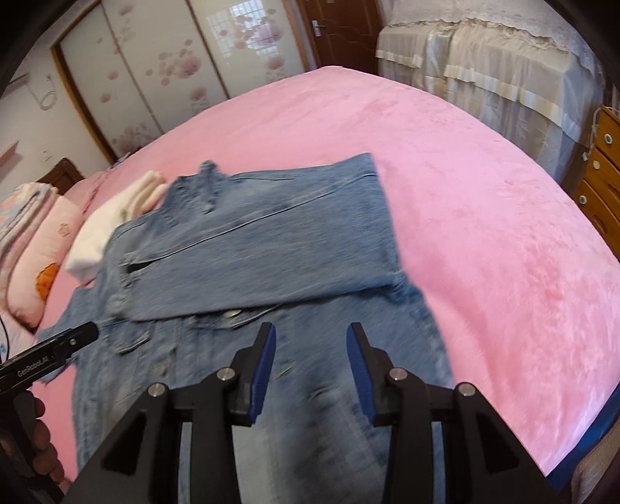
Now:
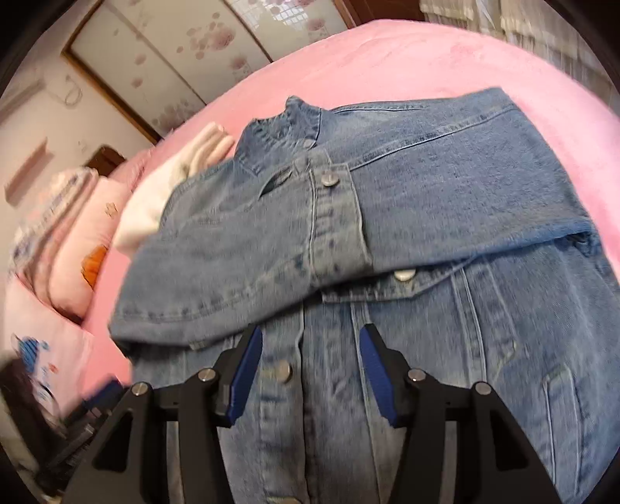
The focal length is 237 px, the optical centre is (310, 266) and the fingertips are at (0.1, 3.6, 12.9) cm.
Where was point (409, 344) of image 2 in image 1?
[227, 358]
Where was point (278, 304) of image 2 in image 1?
[158, 325]
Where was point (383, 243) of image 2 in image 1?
[224, 293]
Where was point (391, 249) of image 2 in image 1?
[226, 297]
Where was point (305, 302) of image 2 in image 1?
[177, 325]
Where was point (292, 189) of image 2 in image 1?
[184, 247]
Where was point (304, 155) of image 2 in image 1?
[198, 219]
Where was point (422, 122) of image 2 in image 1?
[284, 193]
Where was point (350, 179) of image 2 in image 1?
[219, 241]
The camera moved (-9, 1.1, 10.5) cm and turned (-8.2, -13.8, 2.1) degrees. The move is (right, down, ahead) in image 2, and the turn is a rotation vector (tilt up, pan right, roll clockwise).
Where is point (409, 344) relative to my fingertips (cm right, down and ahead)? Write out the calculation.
In image 1: (227, 358)
Lens distortion: too large to triangulate
Depth by eye ≈ 13.8 cm
Right of the camera ≈ 6.4 cm
Down from the camera ≈ 5.1 cm
Offset = (right, down, depth) − fingertips = (6.4, 5.1, 13.8) − (0.1, 3.6, 12.9) = (6.3, 1.5, 0.9) cm
Is that point where the fingertips would close? no
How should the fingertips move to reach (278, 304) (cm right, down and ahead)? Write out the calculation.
In image 1: (158, 325)
Lens distortion: too large to triangulate
Depth by eye ≈ 19.0 cm
Right of the camera = (x − centre x) × depth / focal length = (278 − 310) × 19.0 / 237 = -2.6 cm
Down from the camera = (y − centre y) × depth / focal length = (304 − 266) × 19.0 / 237 = 3.0 cm
Offset = (right, down, depth) − fingertips = (-2.6, 3.0, 19.0) − (0.1, 3.6, 12.9) = (-2.7, -0.6, 6.1) cm
Is that point where the fingertips would close? no
